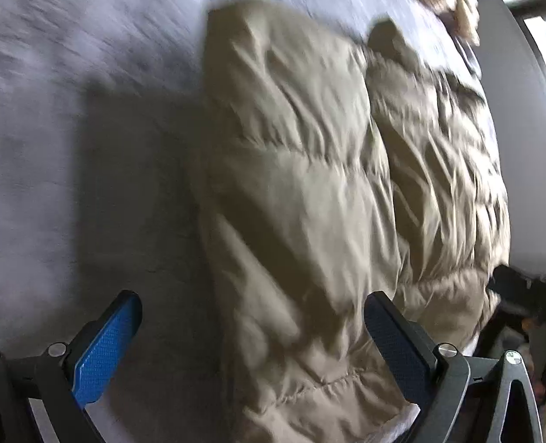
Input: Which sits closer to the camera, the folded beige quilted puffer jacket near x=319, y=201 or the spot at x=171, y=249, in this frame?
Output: folded beige quilted puffer jacket near x=319, y=201
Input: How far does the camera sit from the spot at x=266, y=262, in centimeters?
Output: 10.6
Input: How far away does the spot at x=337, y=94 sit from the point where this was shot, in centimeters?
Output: 12.6
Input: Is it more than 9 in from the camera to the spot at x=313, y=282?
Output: no
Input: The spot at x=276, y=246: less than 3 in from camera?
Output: no
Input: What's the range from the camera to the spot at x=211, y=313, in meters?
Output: 0.154
